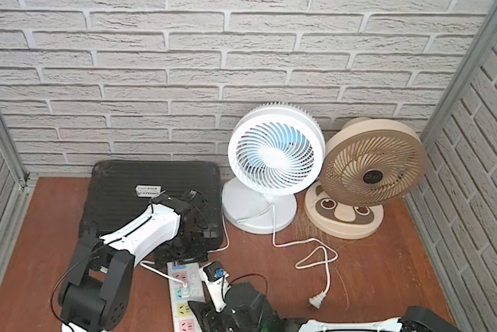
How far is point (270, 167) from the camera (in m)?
0.944
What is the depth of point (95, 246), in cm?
60.1
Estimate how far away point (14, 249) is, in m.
1.073
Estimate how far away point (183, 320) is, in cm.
90.9
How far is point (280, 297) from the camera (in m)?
0.982
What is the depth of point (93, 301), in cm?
59.7
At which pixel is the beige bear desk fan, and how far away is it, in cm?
(369, 165), 92.0 cm
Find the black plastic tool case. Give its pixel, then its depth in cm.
(117, 190), 108.8 cm
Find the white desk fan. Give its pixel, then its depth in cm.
(274, 159), 93.7 cm
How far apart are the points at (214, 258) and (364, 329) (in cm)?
52.6
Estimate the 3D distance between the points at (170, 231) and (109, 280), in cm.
18.4
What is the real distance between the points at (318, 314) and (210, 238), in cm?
31.6
